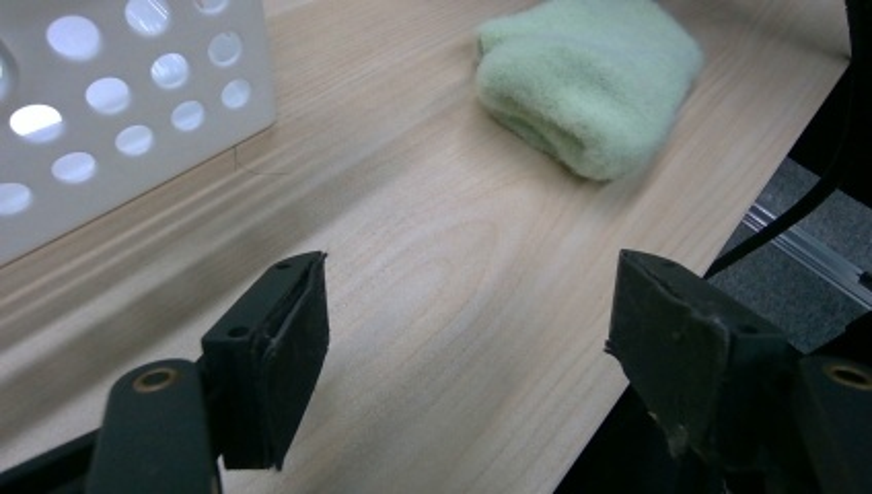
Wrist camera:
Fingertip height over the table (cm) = 2.1
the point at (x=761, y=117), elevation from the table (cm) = 0.0
